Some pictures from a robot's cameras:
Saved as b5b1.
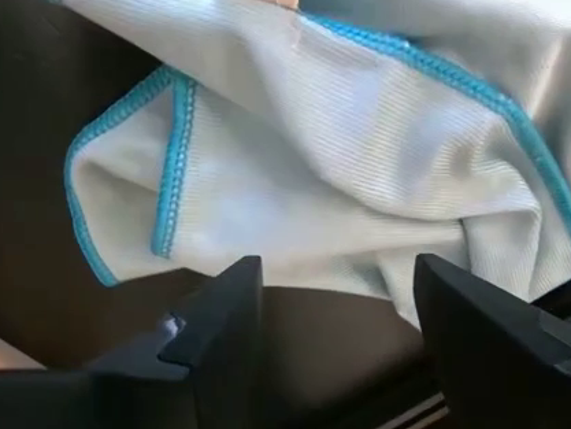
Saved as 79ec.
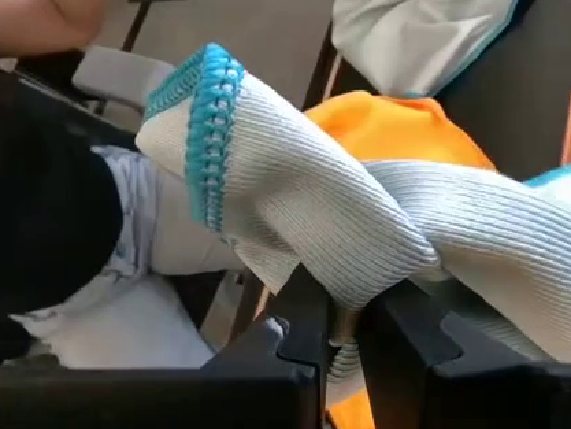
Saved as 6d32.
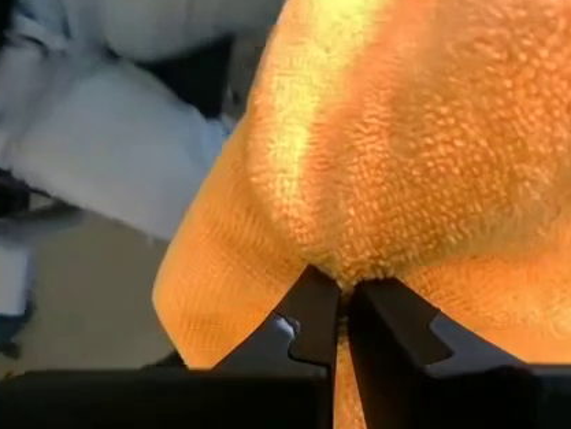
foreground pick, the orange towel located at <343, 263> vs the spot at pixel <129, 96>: The orange towel located at <343, 263>.
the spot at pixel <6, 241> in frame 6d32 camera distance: 59.8 centimeters.
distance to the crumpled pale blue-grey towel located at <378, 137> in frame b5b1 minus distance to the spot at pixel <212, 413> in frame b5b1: 7.0 centimeters.
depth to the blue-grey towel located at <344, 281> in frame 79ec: 8.6 centimeters.
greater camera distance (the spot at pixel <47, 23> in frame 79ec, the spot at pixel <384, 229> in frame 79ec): The spot at pixel <47, 23> in frame 79ec.
